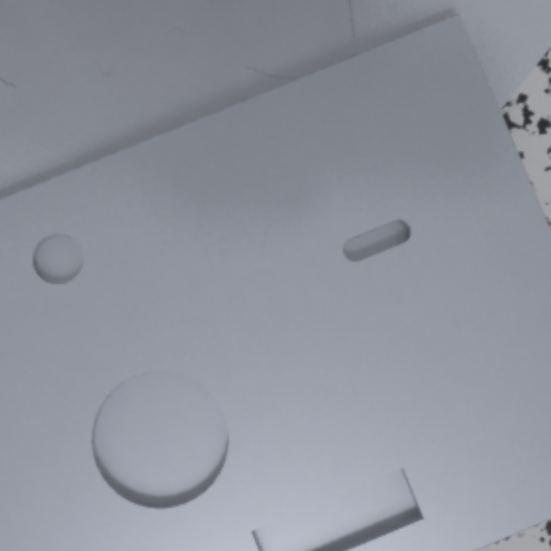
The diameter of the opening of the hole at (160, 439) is 39 mm.
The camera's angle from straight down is 4°.
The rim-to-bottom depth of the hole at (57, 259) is 5 mm.
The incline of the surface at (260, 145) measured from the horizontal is 0°.
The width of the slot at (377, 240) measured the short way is 7 mm.
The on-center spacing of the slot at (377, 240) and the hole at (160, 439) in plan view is 84 mm.
